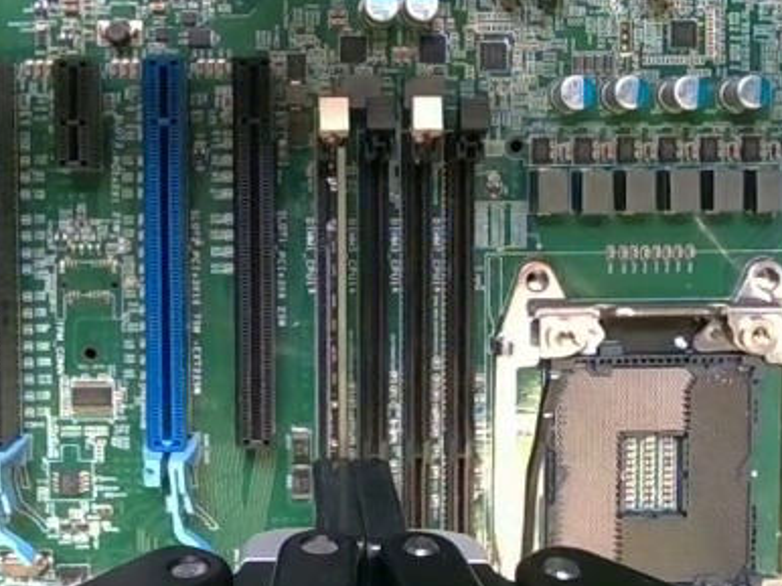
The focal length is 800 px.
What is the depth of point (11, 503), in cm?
18.3
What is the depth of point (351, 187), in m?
0.190
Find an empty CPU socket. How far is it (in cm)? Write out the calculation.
Position in the image: (651, 469)
Edge pixels: (548, 468), (749, 470)
Size in the image = √((749 − 548)² + (470 − 468)²) = 201 px
Physical size ≈ 4.9 cm
Distance = focal length × physical size / size in the image = 800 × 4.9 / 201 = 19.5 cm
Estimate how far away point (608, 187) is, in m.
0.187
